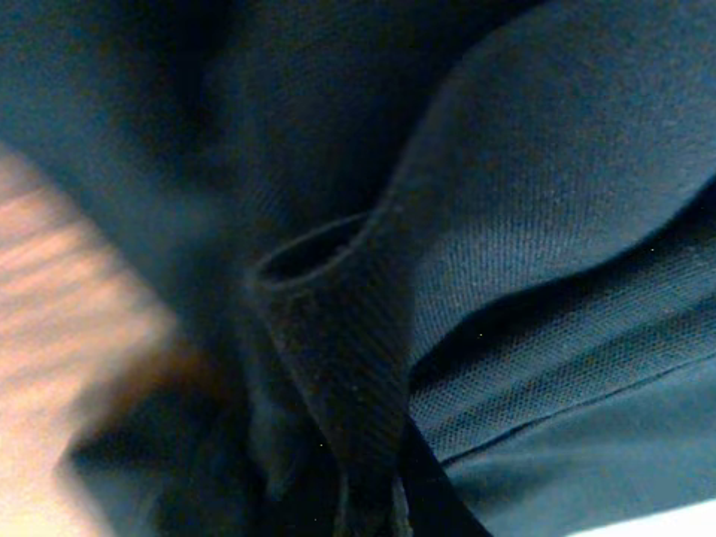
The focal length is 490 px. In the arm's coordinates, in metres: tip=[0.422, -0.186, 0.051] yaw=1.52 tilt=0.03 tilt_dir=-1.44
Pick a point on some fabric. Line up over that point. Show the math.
Fabric: at (484, 217)
Where the gripper would land: (373, 292)
Gap right in the picture ≈ 0.027 m
Gap up in the picture ≈ 0.031 m
Picture right, in the arm's axes = (cos(yaw), sin(yaw)) = (cos(1.52), sin(1.52)) = (0.051, 0.999)
Picture up, in the arm's axes = (-sin(yaw), cos(yaw)) = (-0.999, 0.051)
Move = gap right × picture right + gap up × picture up = 0.027 × (0.051, 0.999) + 0.031 × (-0.999, 0.051) = (-0.030, 0.029) m
Goal = tip + move = (0.422, -0.186) + (-0.030, 0.029) = (0.392, -0.157) m
Length of the move = √((-0.030)² + 0.029²) = 0.042 m
Already lined up (within 0.02 m)? 0.042 ≥ 0.02, so no
